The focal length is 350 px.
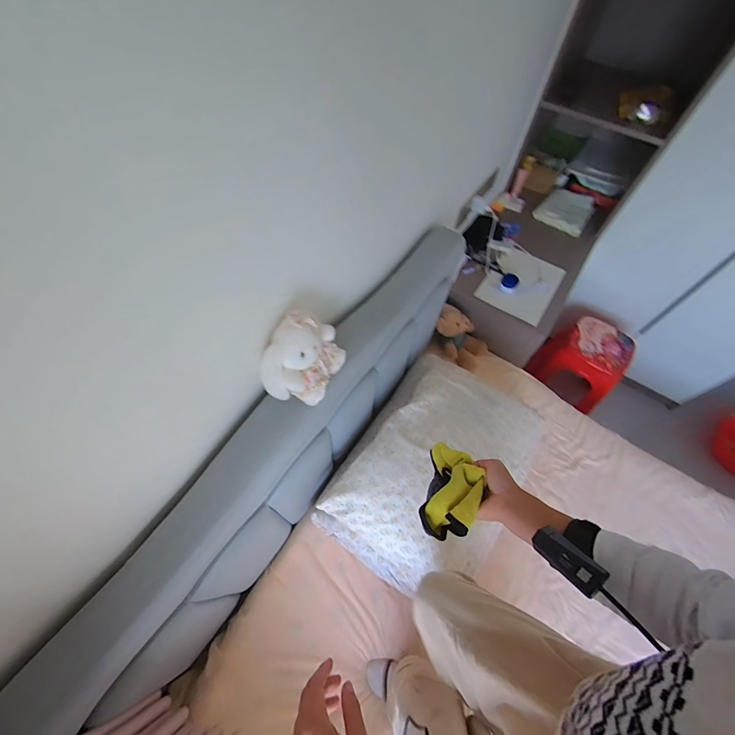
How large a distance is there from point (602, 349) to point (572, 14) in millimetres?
1158

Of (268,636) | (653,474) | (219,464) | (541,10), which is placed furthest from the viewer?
(653,474)

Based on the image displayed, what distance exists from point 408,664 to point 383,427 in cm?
59.2

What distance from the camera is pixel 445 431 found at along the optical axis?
96.0cm

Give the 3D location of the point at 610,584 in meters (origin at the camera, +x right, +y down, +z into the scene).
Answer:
(0.260, 0.231, 0.369)

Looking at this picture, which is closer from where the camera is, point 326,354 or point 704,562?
point 326,354

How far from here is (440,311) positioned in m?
1.238

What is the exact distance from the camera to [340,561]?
1035 mm

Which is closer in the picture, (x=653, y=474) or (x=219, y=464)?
(x=219, y=464)

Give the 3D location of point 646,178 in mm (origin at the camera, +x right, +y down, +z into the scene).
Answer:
(973, -658, 1204)

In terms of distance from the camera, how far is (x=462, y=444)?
936 millimetres

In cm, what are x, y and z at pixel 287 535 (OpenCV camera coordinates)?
(-24.1, 50.3, 103.8)

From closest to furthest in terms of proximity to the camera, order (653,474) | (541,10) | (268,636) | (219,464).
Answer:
(219,464) → (268,636) → (541,10) → (653,474)

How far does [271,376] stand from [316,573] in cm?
69.8

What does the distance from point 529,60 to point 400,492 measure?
1422 millimetres

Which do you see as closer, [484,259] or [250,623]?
[250,623]

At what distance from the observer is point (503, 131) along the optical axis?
1257mm

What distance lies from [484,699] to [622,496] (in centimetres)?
103.8

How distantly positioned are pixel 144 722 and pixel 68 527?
0.422m

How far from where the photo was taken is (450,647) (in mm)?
561

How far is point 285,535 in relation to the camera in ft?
3.392

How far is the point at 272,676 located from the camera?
88.0cm

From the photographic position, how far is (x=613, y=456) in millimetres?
1258
